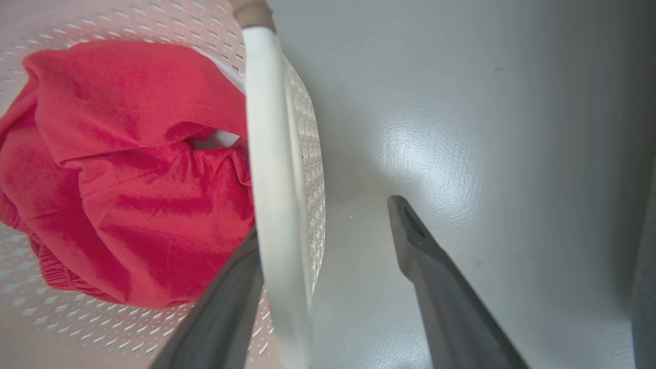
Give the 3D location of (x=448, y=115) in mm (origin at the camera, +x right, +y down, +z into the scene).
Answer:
(93, -52, 192)

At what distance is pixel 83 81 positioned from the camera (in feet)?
0.418

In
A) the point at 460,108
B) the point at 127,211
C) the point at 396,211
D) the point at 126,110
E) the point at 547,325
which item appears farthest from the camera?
the point at 547,325

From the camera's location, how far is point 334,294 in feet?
0.828

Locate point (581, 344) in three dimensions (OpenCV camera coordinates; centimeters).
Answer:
(23.6, 15.1, 21.9)

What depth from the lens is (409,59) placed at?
18.8 cm

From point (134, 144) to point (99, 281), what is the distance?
0.104 m

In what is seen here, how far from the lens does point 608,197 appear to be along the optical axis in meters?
0.183

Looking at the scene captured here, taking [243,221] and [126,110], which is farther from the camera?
[243,221]

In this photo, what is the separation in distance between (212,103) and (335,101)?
9.6 centimetres

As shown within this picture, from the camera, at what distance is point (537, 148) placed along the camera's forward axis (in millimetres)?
186

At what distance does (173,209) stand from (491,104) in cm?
23.8

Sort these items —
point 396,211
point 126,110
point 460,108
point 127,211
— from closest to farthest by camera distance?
point 396,211 < point 126,110 < point 127,211 < point 460,108

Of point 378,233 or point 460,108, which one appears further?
point 378,233

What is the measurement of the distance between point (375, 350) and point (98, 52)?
0.325 metres

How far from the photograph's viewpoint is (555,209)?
19.4cm

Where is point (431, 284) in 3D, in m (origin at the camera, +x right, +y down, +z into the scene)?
(0.030, 0.029, 0.072)

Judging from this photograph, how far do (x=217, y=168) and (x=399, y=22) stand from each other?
16.6 cm

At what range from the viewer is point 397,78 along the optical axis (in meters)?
0.192

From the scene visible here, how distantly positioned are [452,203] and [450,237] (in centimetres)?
3.1

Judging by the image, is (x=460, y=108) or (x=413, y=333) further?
(x=413, y=333)

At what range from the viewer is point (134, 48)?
0.130 metres

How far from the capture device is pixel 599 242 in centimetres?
19.3
